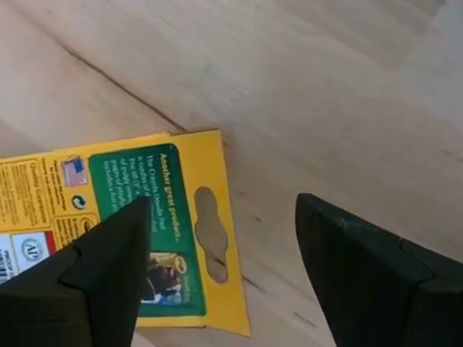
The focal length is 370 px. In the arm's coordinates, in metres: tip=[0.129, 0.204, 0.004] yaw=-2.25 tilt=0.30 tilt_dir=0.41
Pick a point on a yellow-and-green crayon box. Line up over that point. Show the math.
Yellow-and-green crayon box: at (34, 199)
Where the gripper would land: (234, 208)
Offset right in the picture ≈ -0.071 m
Offset up in the picture ≈ -0.003 m
Picture right, in the arm's axes = (cos(yaw), sin(yaw)) = (cos(-2.25), sin(-2.25)) = (-0.628, -0.778)
Picture up, in the arm's axes = (-sin(yaw), cos(yaw)) = (0.778, -0.628)
Move = offset right · picture right + offset up · picture up = -0.071 · (-0.628, -0.778) + (-0.003) · (0.778, -0.628) = (0.042, 0.057) m
Target = tip + move = (0.129, 0.204) + (0.042, 0.057) = (0.171, 0.261) m
Distance to move = √(0.042² + 0.057²) = 0.071 m
Lined up before the move (within 0.02 m)? 0.071 ≥ 0.02, so no
